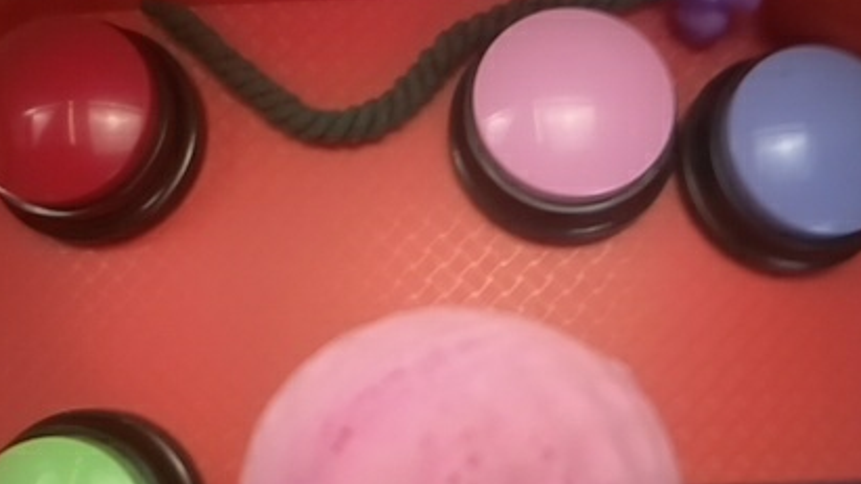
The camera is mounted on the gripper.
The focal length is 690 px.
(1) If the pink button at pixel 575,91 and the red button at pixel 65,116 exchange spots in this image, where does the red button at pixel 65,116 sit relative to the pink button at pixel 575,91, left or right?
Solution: Right.
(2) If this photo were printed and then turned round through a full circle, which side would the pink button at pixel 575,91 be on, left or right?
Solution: Right.
